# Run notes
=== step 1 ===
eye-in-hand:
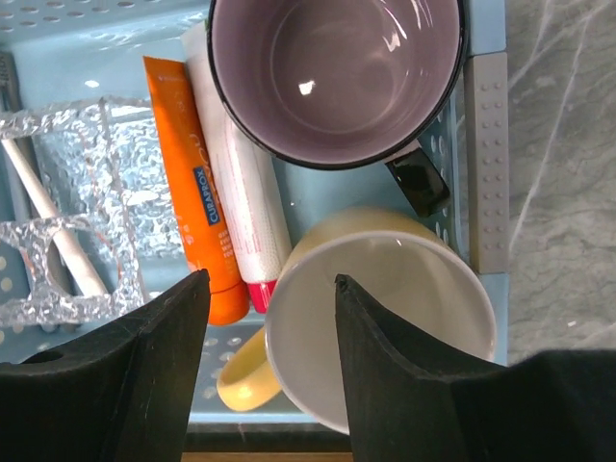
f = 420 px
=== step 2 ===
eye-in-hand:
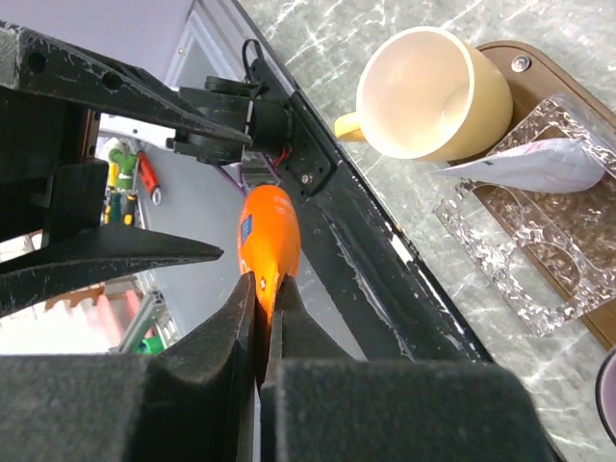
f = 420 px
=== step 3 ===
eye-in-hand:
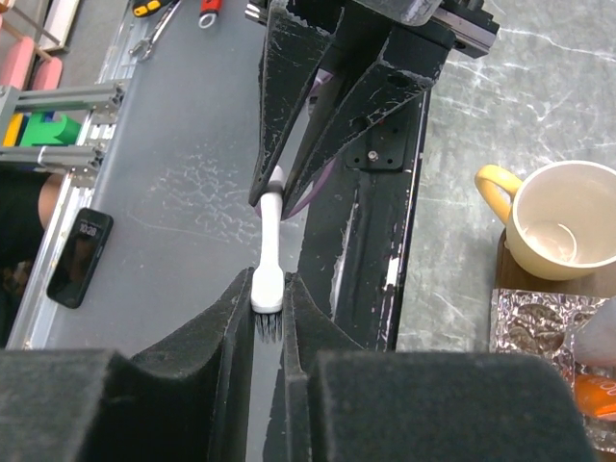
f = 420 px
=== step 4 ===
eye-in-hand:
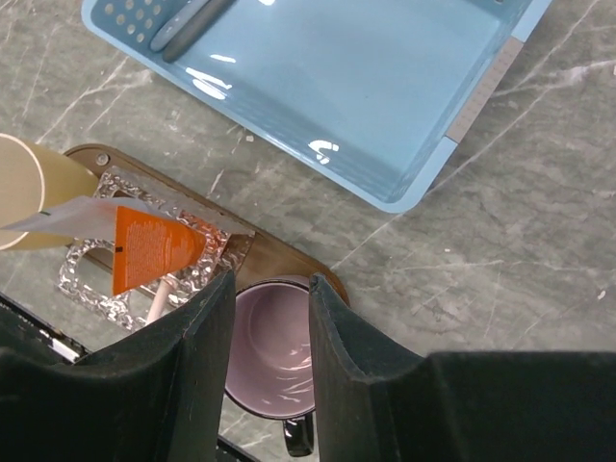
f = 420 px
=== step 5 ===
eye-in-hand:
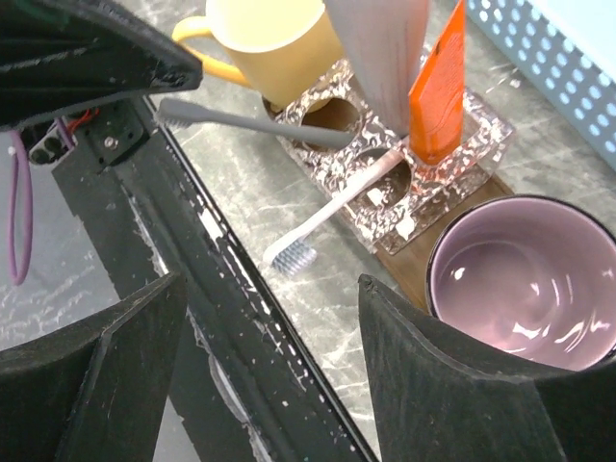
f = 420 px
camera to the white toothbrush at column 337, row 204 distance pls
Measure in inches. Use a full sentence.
Looking through the camera, the white toothbrush at column 337, row 204 is about 9.5 inches away.
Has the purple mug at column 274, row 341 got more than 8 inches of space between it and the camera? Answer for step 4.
yes
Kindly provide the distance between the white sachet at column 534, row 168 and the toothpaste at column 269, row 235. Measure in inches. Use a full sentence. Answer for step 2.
The toothpaste at column 269, row 235 lies at a distance from the white sachet at column 534, row 168 of about 4.4 inches.
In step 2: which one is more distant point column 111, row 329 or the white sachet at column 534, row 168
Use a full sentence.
Checking point column 111, row 329 against the white sachet at column 534, row 168, the farther from the camera turns out to be point column 111, row 329.
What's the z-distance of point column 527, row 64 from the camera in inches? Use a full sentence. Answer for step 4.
The camera is separated from point column 527, row 64 by 14.3 inches.
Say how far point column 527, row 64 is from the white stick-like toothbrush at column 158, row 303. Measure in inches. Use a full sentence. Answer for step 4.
The real-world distance between point column 527, row 64 and the white stick-like toothbrush at column 158, row 303 is approximately 14.1 inches.
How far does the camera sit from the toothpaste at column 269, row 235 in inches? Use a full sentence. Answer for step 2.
The toothpaste at column 269, row 235 is at a depth of 6.4 inches.
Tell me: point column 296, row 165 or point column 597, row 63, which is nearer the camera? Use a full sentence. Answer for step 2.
Comparing point column 296, row 165 and point column 597, row 63, the smaller distance from the camera belongs to point column 597, row 63.
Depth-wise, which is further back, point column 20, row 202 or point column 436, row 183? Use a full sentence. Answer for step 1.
Between point column 20, row 202 and point column 436, row 183, the one lying at greater depth is point column 20, row 202.
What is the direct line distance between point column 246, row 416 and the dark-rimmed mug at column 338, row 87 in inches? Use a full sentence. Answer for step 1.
Measured point to point, point column 246, row 416 and the dark-rimmed mug at column 338, row 87 are 6.8 inches apart.
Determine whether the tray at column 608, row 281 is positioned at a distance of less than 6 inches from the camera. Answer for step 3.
no
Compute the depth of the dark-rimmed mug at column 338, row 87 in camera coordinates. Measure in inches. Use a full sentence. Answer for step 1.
The dark-rimmed mug at column 338, row 87 appears at a camera distance of 8.8 inches.
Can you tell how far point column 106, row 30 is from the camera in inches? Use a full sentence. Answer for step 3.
The camera sees point column 106, row 30 at a depth of 86.9 inches.
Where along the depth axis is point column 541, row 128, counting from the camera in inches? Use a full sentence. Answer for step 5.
The camera sees point column 541, row 128 at a depth of 12.7 inches.
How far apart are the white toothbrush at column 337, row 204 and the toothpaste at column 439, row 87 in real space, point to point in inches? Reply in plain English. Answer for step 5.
Straight-line distance, the white toothbrush at column 337, row 204 to the toothpaste at column 439, row 87: 3.4 inches.
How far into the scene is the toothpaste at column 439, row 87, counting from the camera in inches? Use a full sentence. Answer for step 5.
The camera is separated from the toothpaste at column 439, row 87 by 7.2 inches.
